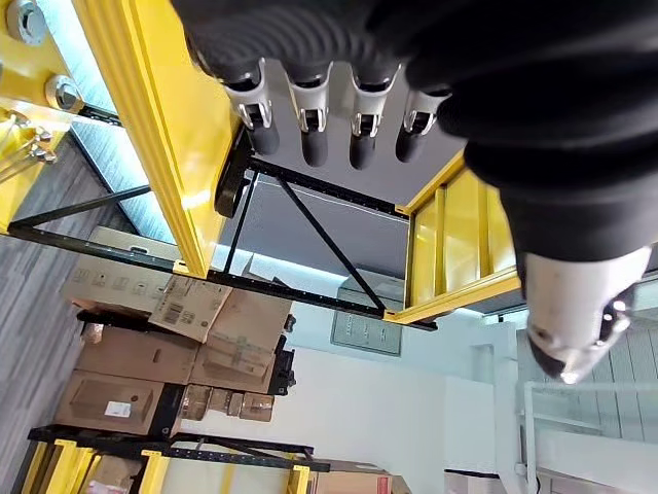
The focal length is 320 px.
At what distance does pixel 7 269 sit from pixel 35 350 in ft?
1.53

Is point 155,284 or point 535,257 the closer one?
point 535,257

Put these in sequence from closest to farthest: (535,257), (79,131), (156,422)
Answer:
(535,257) → (79,131) → (156,422)

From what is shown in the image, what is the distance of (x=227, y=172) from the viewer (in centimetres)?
68.9

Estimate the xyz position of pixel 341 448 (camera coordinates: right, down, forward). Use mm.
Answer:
(32, 1211, 2126)

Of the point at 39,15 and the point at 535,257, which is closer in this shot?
the point at 535,257

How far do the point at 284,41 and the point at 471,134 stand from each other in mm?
43

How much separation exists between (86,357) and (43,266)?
493mm

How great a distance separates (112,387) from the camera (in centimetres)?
149.3

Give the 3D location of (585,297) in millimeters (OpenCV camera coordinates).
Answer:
(74, 10, 97)

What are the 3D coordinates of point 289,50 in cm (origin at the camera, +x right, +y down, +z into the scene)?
(-1.0, -4.5, 6.9)

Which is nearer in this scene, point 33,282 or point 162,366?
point 33,282

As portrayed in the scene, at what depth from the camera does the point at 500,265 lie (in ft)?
2.28

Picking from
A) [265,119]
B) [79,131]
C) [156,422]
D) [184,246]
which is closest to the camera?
[265,119]

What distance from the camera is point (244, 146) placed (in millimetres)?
716

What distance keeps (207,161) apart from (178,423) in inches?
59.46

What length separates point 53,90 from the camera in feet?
2.65

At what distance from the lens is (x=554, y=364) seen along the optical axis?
0.14 meters

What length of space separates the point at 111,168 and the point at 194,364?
0.98 meters

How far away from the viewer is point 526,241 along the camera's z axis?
95 mm

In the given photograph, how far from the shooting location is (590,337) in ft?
0.37

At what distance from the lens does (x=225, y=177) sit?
0.69m

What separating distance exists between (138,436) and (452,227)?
162.2cm
